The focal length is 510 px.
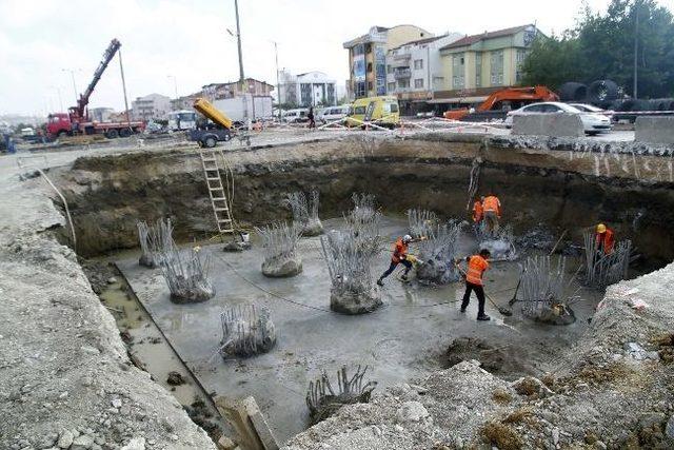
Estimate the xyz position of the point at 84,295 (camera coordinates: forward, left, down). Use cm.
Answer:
(630, 313, 88)

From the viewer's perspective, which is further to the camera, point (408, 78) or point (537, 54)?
point (408, 78)

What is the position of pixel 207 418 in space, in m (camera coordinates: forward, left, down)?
(6.15, 1.56, 2.35)

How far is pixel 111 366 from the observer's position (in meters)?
4.69

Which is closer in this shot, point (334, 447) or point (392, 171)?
point (334, 447)

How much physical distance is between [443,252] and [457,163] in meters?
5.50

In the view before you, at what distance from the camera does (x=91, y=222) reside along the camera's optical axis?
502 inches

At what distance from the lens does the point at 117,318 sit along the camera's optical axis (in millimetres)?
8953

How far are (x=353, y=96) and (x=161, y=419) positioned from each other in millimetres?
59422

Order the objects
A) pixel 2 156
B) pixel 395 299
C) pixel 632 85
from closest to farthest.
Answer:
pixel 395 299 → pixel 2 156 → pixel 632 85

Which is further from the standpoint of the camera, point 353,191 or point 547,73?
point 547,73

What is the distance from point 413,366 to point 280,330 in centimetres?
231

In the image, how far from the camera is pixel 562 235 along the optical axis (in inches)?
452

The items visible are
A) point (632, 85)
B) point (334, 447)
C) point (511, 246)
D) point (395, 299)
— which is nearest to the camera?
point (334, 447)

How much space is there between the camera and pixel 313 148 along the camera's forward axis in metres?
16.2

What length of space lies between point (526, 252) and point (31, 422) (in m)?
10.1

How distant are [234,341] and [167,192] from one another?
788 cm

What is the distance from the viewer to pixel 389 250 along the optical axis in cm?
1198

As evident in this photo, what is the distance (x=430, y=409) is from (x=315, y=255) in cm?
774

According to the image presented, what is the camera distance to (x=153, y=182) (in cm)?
1384

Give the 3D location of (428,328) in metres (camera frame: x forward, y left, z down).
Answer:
(8.02, -1.44, 1.63)

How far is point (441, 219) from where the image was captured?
14633mm

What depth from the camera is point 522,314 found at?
27.2ft
